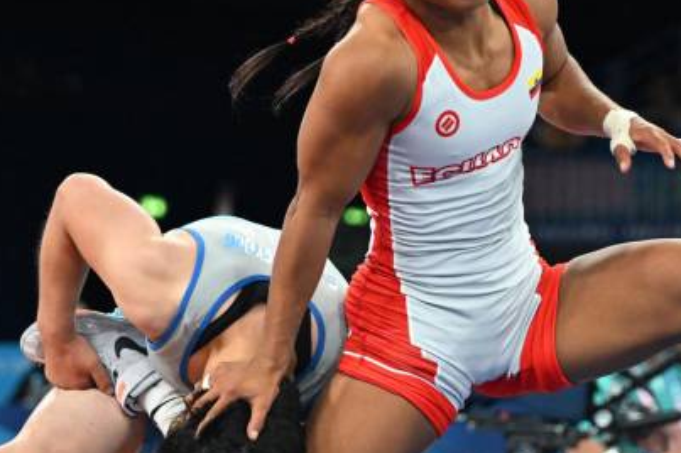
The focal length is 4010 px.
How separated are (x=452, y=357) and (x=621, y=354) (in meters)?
0.30

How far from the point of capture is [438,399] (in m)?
6.90

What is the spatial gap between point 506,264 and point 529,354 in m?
0.16

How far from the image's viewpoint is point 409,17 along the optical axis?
6.73m

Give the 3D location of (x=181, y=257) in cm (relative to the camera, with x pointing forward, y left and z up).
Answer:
(706, 28, -6)

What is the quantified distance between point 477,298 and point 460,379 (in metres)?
0.15

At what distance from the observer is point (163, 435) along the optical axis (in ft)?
23.4

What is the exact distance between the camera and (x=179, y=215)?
97.8ft

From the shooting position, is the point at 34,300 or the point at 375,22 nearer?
the point at 375,22

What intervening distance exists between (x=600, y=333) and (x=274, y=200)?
2308 cm

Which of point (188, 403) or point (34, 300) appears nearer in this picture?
point (188, 403)

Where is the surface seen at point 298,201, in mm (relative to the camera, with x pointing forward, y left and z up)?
(6644, 70, 41)

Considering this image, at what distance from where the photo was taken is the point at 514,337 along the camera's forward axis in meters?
6.99

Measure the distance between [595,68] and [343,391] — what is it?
72.4ft

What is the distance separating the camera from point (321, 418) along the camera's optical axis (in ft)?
22.6

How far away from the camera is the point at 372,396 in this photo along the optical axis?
6860 millimetres

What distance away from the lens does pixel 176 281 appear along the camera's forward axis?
701cm

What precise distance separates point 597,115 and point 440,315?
63 centimetres

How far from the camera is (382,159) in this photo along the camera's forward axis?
6.86 m

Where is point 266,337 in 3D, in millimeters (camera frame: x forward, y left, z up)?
(6750, 125, -186)

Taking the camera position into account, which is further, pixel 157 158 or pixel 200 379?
pixel 157 158
